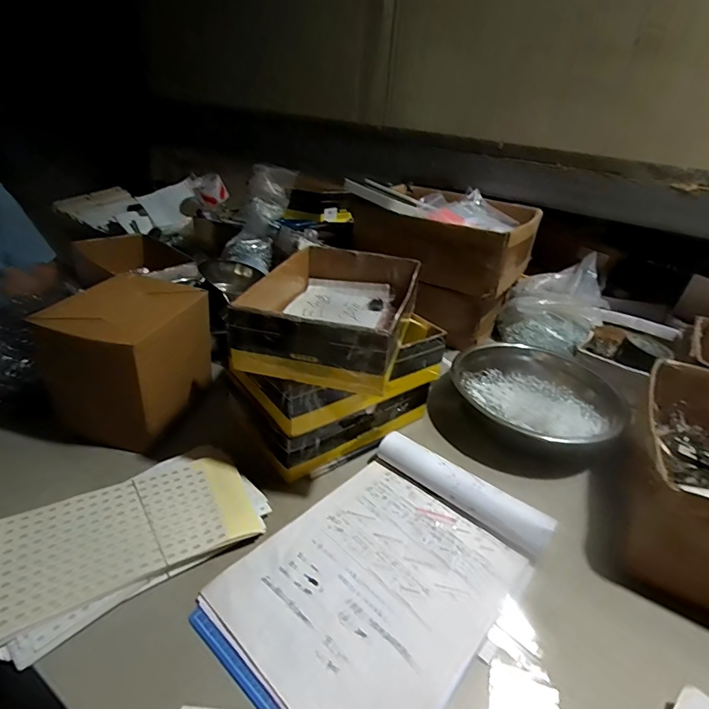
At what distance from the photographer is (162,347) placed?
1.783 feet

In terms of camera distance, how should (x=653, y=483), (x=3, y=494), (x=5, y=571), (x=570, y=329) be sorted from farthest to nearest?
1. (x=570, y=329)
2. (x=3, y=494)
3. (x=653, y=483)
4. (x=5, y=571)

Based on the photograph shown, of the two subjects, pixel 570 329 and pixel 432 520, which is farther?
pixel 570 329

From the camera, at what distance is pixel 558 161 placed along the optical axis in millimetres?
846

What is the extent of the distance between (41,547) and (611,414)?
69.6 cm

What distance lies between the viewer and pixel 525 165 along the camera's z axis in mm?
869

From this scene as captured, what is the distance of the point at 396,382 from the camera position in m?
0.582

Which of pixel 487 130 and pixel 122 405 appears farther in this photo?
pixel 487 130

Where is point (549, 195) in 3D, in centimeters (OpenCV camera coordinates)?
(38.5, -31.4, 87.7)

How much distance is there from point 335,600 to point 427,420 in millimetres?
313

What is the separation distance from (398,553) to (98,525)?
0.999 ft

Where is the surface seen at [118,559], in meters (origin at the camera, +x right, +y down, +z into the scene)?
(-0.220, 0.191, 0.414)

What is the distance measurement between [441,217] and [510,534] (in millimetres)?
556

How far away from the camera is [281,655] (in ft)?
1.236

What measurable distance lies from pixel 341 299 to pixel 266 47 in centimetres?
90.6

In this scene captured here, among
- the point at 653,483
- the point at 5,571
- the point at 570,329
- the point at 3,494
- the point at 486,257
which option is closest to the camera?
the point at 5,571

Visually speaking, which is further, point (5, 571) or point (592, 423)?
point (592, 423)

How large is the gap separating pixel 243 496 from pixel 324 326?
0.704 feet

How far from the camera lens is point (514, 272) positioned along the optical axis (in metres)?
0.828

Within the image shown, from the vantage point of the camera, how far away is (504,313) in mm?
906

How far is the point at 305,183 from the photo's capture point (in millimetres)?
1222

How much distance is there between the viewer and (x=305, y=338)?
44.1cm

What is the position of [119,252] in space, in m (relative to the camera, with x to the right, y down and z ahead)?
(-0.510, -0.221, 0.965)
